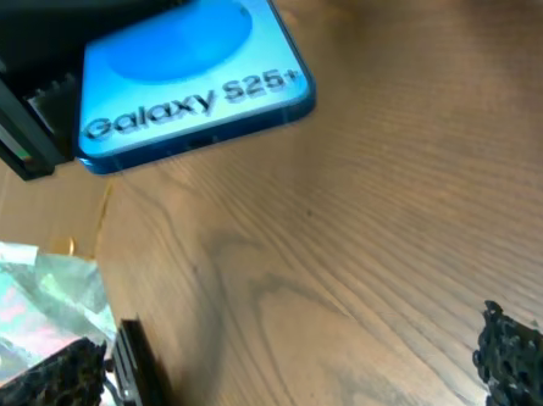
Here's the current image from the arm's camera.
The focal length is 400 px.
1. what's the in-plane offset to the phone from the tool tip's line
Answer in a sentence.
The offset is 0.025 m to the left and 0.059 m up.
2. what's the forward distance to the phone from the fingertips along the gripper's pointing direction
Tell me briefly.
About 0.057 m.
